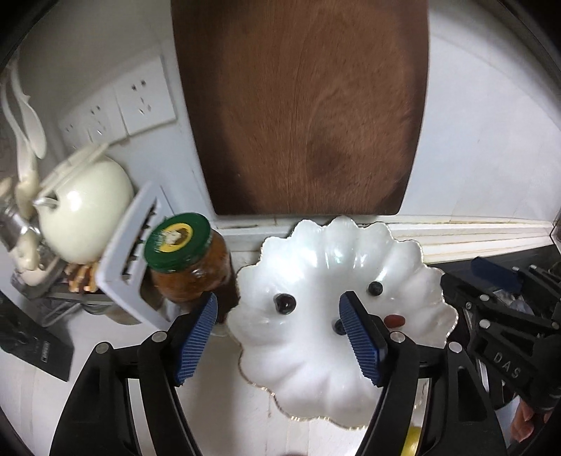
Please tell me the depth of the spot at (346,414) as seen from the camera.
15.5 centimetres
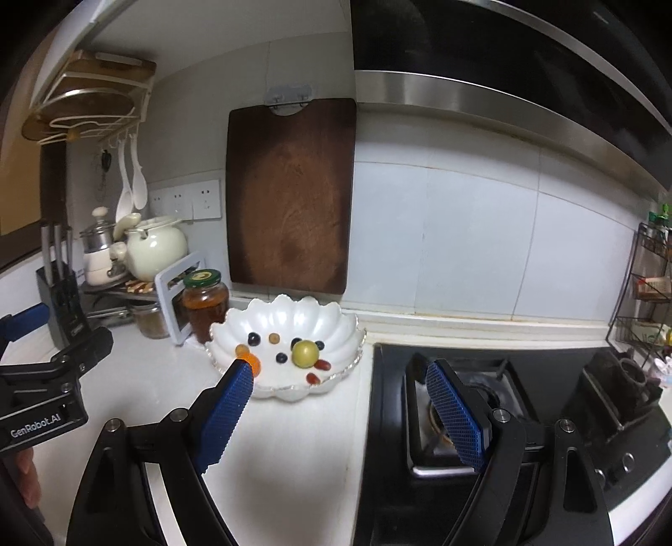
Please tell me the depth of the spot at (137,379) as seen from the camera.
36.3 centimetres
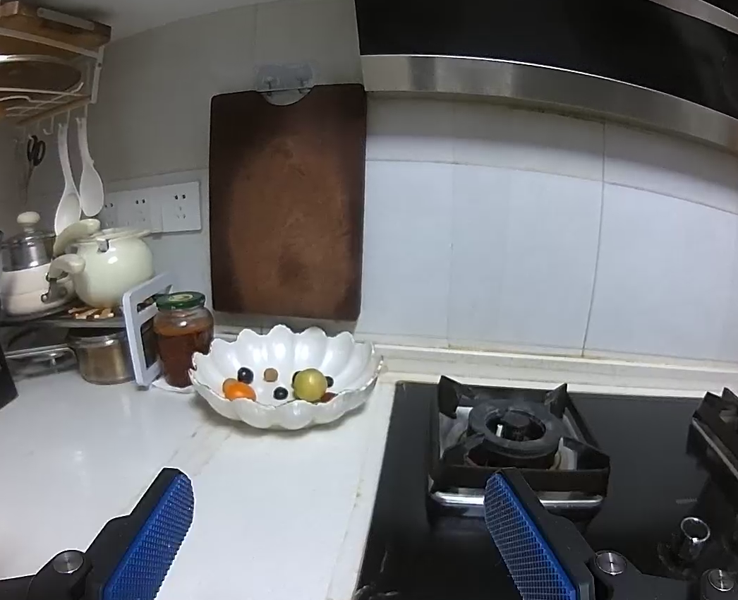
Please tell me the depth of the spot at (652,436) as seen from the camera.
52.8 centimetres
